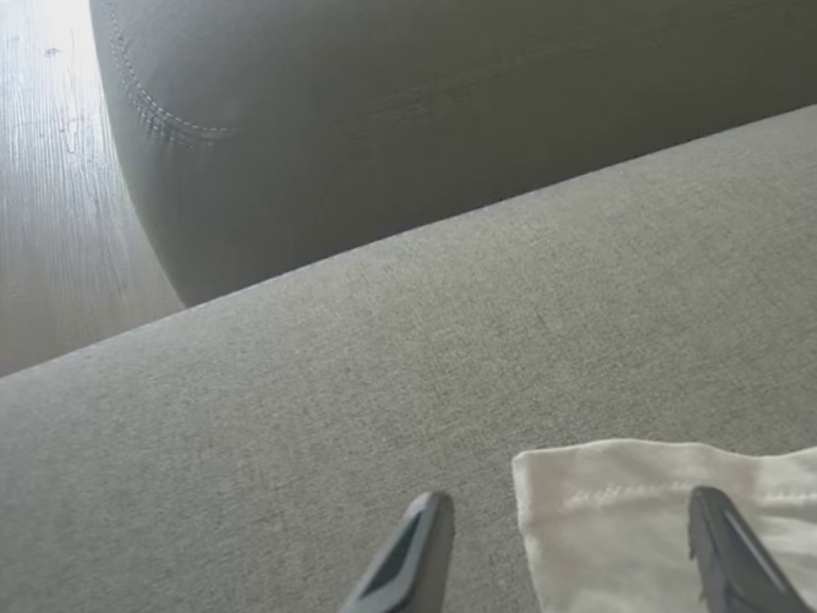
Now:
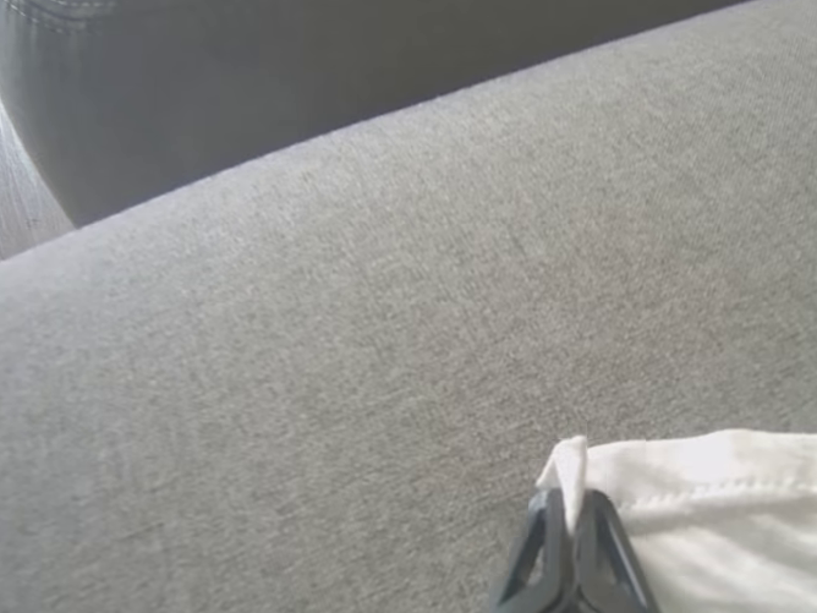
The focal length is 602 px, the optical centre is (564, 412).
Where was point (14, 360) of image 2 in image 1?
[171, 397]
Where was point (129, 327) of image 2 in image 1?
[257, 375]
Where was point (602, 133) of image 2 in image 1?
[608, 238]
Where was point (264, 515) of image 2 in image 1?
[354, 507]
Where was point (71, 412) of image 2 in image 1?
[215, 434]
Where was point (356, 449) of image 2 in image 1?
[420, 463]
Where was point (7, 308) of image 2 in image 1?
[164, 360]
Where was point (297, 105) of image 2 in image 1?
[372, 205]
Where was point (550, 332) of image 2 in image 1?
[563, 383]
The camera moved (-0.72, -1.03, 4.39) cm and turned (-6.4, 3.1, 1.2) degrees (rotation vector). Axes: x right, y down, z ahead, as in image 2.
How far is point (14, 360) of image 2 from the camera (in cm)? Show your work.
Match in image 1: (171, 397)
Lens distortion: too large to triangulate
Depth: about 13.2 cm
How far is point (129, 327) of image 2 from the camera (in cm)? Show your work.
Match in image 1: (257, 375)
Lens distortion: too large to triangulate
Depth: about 13.3 cm
